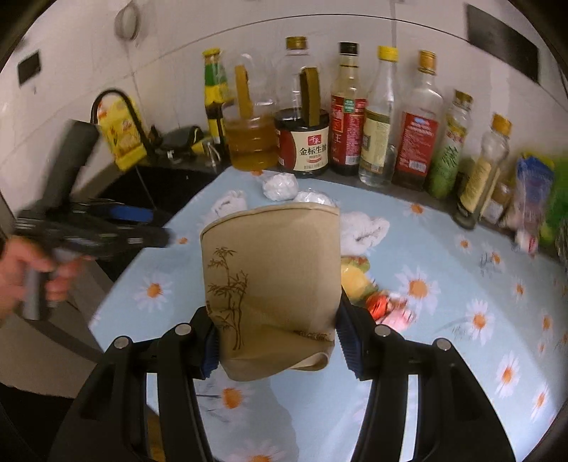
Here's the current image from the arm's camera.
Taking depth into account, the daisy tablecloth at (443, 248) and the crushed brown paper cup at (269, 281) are 11.5 inches apart.
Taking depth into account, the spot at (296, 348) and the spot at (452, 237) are 12.6 inches apart.
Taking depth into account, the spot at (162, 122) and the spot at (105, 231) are 25.7 inches apart.
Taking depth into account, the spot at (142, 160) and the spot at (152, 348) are 28.4 inches apart.
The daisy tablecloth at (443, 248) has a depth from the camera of 9.9 inches.
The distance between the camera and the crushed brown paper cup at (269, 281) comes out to 3.4 inches.
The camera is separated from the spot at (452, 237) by 10.4 inches.
